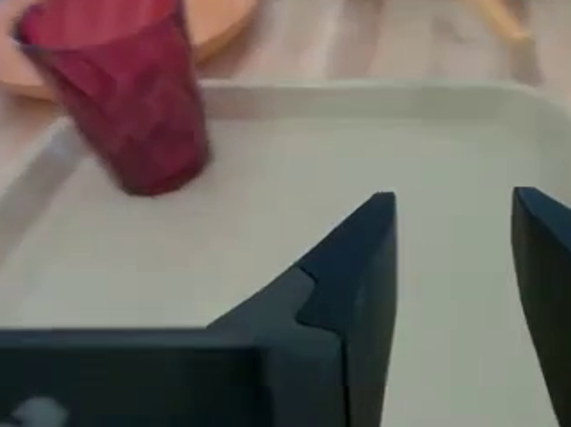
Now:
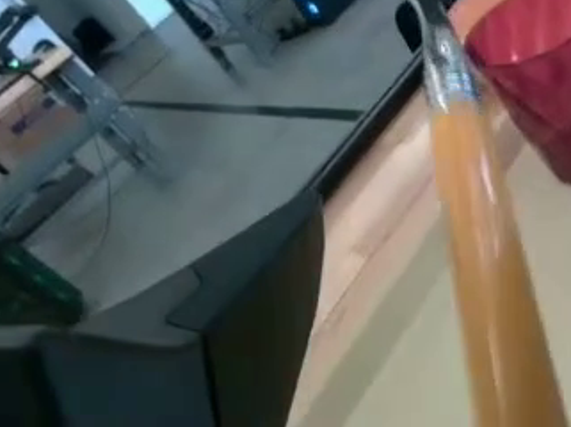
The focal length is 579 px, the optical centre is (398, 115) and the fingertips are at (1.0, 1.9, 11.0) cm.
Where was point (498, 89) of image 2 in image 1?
[57, 78]
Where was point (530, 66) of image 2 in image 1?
[97, 54]
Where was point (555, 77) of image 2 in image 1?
[126, 69]
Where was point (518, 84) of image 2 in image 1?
[81, 74]
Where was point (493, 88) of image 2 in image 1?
[51, 75]
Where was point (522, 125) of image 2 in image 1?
[83, 125]
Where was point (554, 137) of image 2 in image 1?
[120, 140]
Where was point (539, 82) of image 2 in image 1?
[107, 74]
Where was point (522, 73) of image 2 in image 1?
[86, 61]
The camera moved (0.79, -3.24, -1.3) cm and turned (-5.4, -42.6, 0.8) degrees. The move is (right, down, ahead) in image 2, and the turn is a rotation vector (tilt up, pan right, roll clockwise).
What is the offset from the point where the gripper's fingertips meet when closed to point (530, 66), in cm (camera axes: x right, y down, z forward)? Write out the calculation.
In image 1: (97, 54)
Lens distortion: small
Corrected for the turn = (97, 54) rotated by (5.4, 42.6, -0.8) degrees = (553, 4)
Parallax in y = 4 - 66 = -62 px
Pixels from centre = 4 - 115 = -111 px
Depth = (focal length * move down - pixels from centre * move ahead) / parallax = (579 * (-3.24) - (-111) * (-1.3)) / (-62) = (-1875.96 - 144.3) / (-62) = -2020.26 / (-62) = 32.6 cm
Right of the camera = (x - centre x) * depth / focal length = (530 - 398) * 32.6 / 579 = 7.4 cm
Down from the camera = (y - centre y) * depth / focal length = (66 - 115) * 32.6 / 579 = -2.8 cm
Offset = (right, down, depth) - fingertips = (7.4, -2.8, 32.6) - (1.0, 1.9, 11.0) = (6.4, -4.7, 21.6) cm
Between the fingers? no
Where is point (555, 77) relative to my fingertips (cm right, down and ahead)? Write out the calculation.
In image 1: (126, 69)
Lens distortion: small
Corrected for the turn = (126, 69) rotated by (5.4, 42.6, -0.8) degrees = (579, 15)
Parallax in y = 15 - 77 = -62 px
Pixels from centre = 15 - 115 = -100 px
Depth = (focal length * move down - pixels from centre * move ahead) / parallax = (579 * (-3.24) - (-100) * (-1.3)) / (-62) = (-1875.96 - 130) / (-62) = -2005.96 / (-62) = 32.4 cm
Right of the camera = (x - centre x) * depth / focal length = (555 - 398) * 32.4 / 579 = 8.8 cm
Down from the camera = (y - centre y) * depth / focal length = (77 - 115) * 32.4 / 579 = -2.1 cm
Offset = (right, down, depth) - fingertips = (8.8, -2.1, 32.4) - (1.0, 1.9, 11.0) = (7.8, -4.0, 21.4) cm
Between the fingers? no
